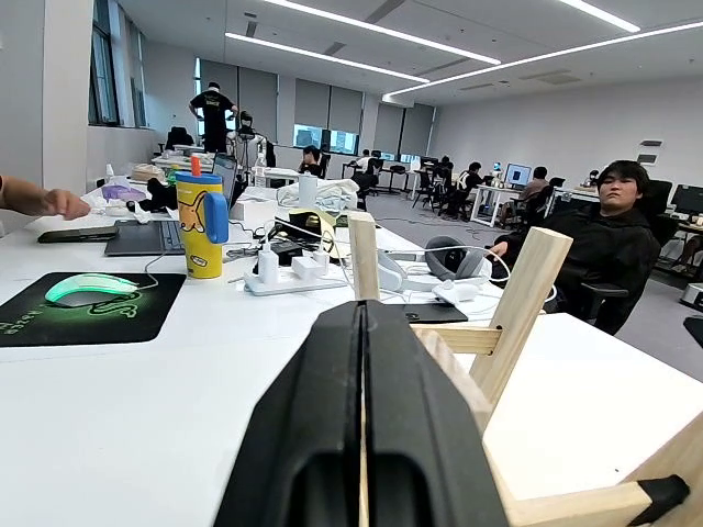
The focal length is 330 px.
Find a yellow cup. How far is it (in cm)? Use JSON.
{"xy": [203, 213], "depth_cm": 65.6}
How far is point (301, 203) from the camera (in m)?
1.52
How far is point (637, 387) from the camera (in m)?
0.50
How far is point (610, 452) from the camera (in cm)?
37.4
